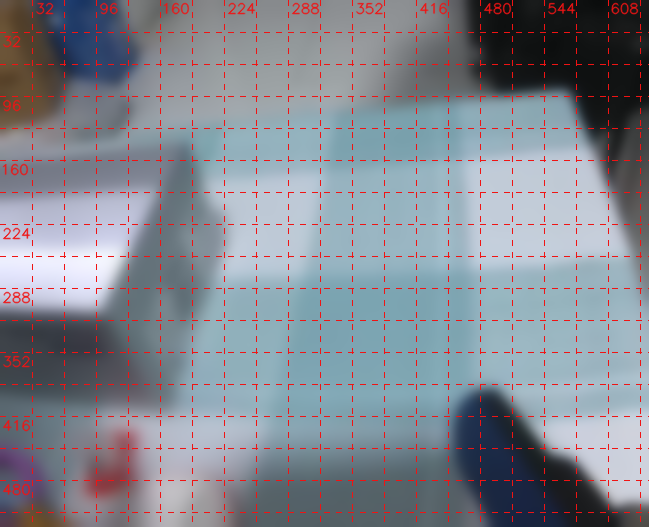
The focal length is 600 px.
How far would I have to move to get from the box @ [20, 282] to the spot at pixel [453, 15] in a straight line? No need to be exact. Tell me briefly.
I'd say 127 centimeters.
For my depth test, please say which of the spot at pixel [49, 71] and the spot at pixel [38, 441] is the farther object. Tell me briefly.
The spot at pixel [49, 71] sits farther back.
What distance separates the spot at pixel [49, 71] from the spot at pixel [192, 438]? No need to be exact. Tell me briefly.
Around 108 centimeters.
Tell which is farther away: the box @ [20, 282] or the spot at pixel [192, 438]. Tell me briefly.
The box @ [20, 282] is farther.
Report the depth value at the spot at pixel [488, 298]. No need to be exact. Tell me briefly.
Somewhere near 23 centimeters.
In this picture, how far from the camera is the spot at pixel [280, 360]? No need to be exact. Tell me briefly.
It's about 23 centimeters away.
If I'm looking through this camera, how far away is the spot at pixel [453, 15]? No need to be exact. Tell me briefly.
Its depth is about 131 centimeters.
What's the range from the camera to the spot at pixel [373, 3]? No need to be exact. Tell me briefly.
Approximately 144 centimeters.
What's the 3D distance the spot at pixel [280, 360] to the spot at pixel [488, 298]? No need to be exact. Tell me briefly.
Estimated: 9 centimeters.
